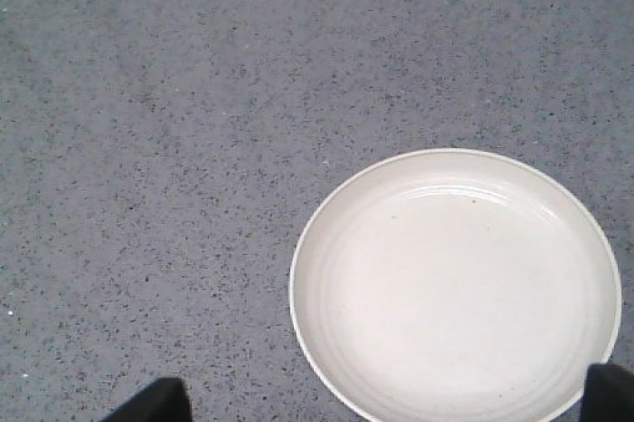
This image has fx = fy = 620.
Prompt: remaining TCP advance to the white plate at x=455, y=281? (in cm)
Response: 25.7 cm along the approach axis.

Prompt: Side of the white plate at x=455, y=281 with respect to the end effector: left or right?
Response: right

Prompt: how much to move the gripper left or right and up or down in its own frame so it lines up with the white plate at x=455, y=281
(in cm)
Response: Move the gripper 5.1 cm right and 8.8 cm down.

